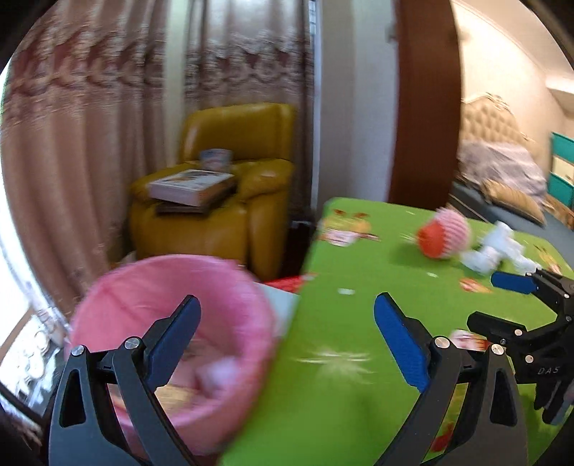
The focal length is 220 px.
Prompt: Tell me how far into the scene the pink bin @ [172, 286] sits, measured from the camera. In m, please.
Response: 0.29 metres.

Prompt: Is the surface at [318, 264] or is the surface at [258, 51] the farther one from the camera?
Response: The surface at [258, 51].

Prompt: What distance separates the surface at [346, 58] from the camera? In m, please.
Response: 1.09 metres.

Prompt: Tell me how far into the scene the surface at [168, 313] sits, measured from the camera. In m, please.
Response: 0.30 metres.

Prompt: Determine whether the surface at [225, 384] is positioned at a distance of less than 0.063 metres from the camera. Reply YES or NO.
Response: NO.

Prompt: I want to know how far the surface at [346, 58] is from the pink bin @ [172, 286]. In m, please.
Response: 1.61 metres.

